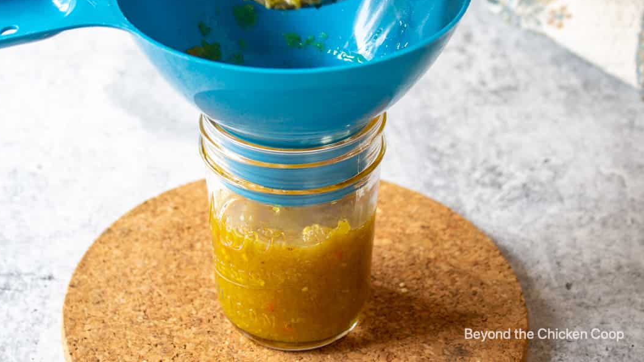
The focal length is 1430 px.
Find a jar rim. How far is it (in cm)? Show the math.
Pixel: (319, 189)
Edges: (202, 158), (382, 157)
Size in the image = sqrt((382 - 202)^2 + (158 - 157)^2) = 180 px
Real size: about 7.0 cm
Depth = focal length * real size / size in the image = 1430 * 7.0 / 180 = 55.6 cm
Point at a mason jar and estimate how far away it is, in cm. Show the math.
Pixel: (292, 233)
Edges: (292, 150), (293, 350)
Size in the image = sqrt((293 - 292)^2 + (350 - 150)^2) = 200 px
Real size: about 7.8 cm
Depth = focal length * real size / size in the image = 1430 * 7.8 / 200 = 55.8 cm
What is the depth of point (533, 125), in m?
0.731
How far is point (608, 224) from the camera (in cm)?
65.3
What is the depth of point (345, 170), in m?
0.550
